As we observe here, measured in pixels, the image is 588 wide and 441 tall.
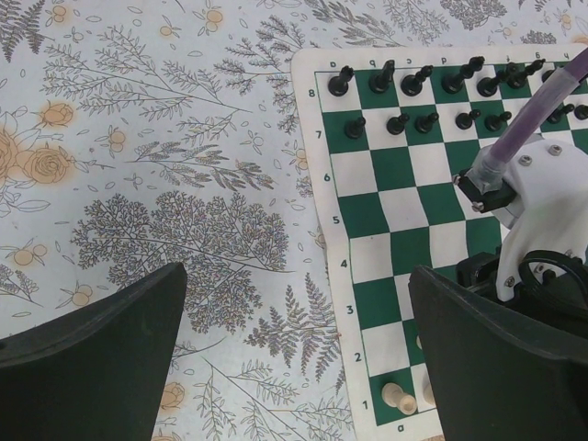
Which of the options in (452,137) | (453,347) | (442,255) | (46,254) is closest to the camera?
(453,347)

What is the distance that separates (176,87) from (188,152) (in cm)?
5.5

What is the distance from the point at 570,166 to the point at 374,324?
18.3 cm

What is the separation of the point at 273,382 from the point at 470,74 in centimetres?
31.3

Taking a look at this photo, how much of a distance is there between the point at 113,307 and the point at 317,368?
23.2 centimetres

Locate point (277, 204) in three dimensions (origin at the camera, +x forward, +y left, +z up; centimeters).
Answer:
(31.7, 1.3, 1.3)

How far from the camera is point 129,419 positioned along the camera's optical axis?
99mm

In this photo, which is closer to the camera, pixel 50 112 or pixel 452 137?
pixel 50 112

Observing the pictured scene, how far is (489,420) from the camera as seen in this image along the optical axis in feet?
0.289

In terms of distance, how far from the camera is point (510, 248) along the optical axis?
0.638 ft

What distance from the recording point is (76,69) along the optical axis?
1.000 feet

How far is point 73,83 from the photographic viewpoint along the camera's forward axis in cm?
30.2

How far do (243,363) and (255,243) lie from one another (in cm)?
9.0

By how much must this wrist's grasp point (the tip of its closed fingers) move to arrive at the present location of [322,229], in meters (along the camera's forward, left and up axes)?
(0.171, -0.021, 0.013)

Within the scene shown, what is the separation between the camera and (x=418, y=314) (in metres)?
0.139

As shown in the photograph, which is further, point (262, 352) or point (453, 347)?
point (262, 352)

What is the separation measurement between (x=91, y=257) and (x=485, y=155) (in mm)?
263

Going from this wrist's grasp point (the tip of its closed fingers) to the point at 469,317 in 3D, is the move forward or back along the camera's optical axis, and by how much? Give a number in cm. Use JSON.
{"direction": "back", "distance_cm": 5.1}

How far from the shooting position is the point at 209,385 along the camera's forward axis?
0.286m

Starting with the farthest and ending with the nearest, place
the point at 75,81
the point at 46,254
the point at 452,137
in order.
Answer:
the point at 452,137 > the point at 75,81 > the point at 46,254

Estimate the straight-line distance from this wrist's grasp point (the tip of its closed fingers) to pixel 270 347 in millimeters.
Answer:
169

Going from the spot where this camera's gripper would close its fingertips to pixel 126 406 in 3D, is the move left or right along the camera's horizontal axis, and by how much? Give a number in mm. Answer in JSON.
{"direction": "left", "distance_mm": 44}

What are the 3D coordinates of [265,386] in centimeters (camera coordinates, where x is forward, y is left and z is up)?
(29.3, 2.1, -12.4)

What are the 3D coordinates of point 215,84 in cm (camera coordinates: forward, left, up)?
(32.4, 6.4, 11.1)

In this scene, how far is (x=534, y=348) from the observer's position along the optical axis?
0.074 m

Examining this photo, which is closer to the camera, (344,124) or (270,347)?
(270,347)

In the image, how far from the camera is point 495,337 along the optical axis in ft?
0.281
